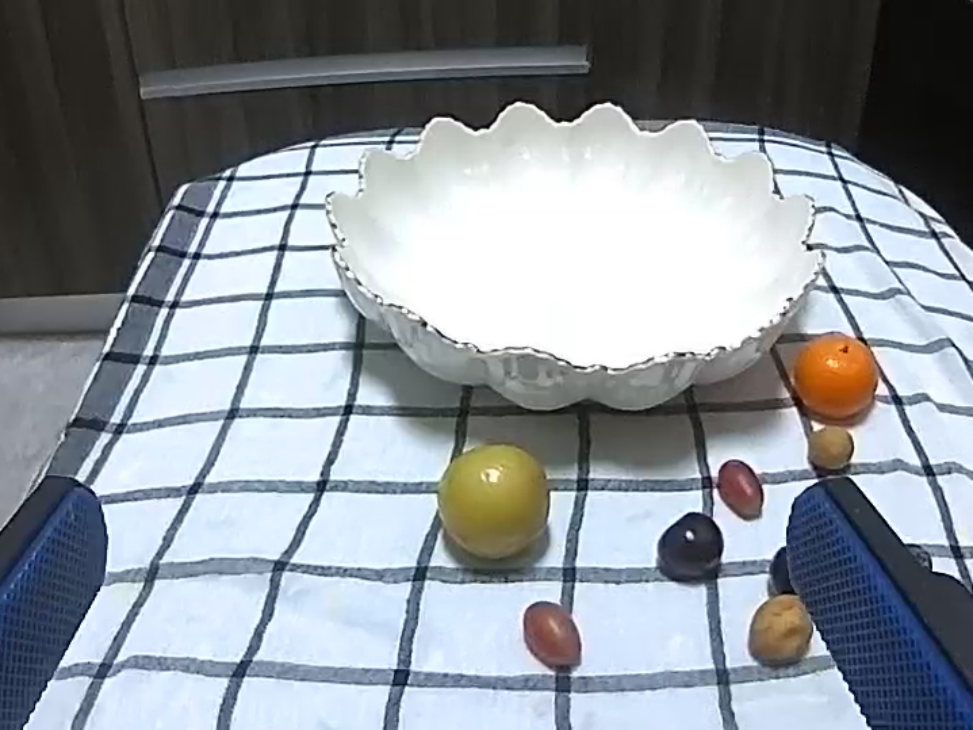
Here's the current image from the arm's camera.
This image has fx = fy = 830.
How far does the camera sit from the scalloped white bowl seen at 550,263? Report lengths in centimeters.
53.1 centimeters
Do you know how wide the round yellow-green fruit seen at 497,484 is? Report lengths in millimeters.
45 millimeters
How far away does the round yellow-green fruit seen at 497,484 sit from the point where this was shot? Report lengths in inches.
12.8 inches
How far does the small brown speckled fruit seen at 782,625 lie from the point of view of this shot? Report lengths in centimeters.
27.8 centimeters
